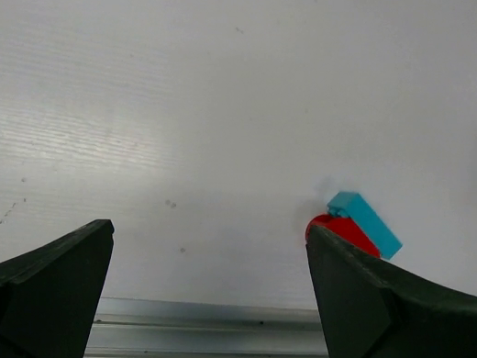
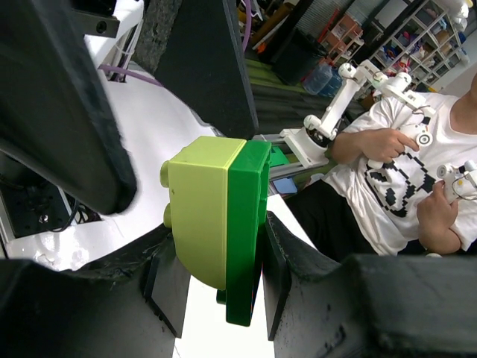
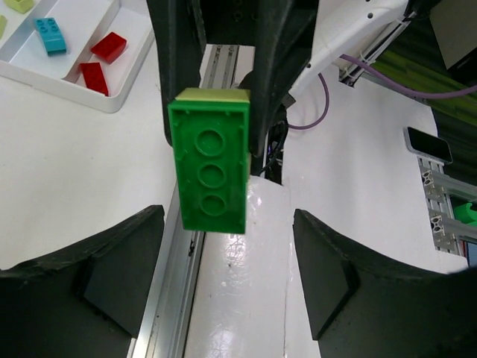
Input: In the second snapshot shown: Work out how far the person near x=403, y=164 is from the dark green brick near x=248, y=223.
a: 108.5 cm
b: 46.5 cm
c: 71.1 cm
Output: a
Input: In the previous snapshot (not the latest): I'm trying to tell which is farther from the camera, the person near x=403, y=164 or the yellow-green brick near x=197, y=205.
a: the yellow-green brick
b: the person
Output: b
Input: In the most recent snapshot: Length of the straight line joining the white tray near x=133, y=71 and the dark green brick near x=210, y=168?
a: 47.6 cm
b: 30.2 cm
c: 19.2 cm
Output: a
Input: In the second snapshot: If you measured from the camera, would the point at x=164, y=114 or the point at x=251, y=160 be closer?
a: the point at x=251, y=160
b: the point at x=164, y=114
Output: a
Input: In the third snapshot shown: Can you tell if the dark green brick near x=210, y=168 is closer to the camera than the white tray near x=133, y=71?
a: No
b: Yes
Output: b
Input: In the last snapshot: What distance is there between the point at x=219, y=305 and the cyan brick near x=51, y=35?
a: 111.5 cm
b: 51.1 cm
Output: b
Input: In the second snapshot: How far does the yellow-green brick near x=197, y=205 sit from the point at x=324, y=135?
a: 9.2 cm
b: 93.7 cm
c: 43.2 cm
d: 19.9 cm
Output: b
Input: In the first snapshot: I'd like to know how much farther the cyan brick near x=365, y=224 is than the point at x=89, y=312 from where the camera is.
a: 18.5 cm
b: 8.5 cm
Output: a
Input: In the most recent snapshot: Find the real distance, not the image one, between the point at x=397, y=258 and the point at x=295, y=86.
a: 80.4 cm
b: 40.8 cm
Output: b
